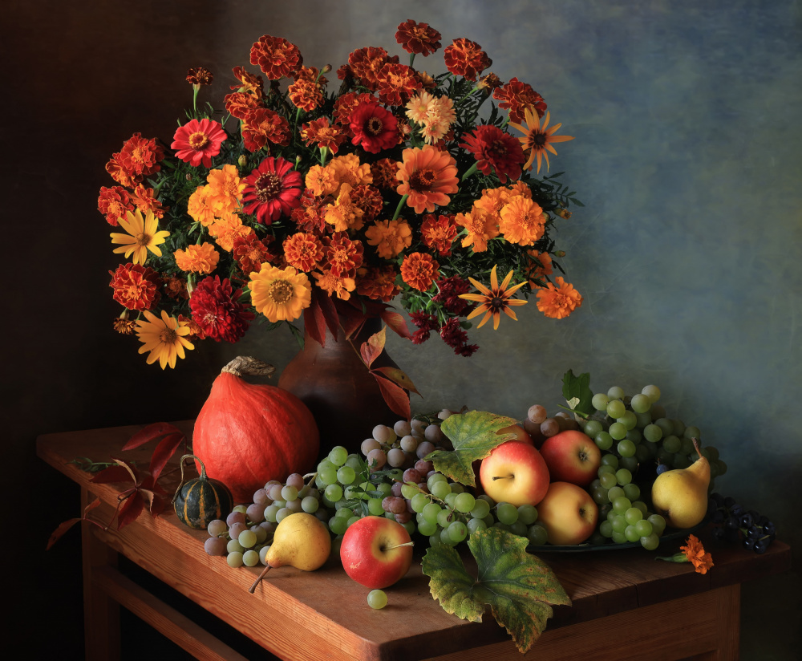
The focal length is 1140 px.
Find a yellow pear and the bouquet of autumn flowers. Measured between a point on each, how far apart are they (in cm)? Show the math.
Yellow pear: at (682, 493), depth ≈ 110.8 cm
Bouquet of autumn flowers: at (338, 200), depth ≈ 118.7 cm
Offset in the image plane ≈ 45.0 cm
Depth offset = 118.7 - 110.8 = 7.9 cm
Straight-line distance = √(offset in the image plane² + depth offset²) = √(45.0² + 7.9²) = 45.7 cm
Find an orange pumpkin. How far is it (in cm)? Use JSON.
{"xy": [253, 431], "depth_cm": 123.8}
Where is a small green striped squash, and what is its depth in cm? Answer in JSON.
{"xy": [201, 499], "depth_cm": 116.8}
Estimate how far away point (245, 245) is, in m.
1.203
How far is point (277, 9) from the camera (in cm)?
178.2
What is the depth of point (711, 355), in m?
1.442
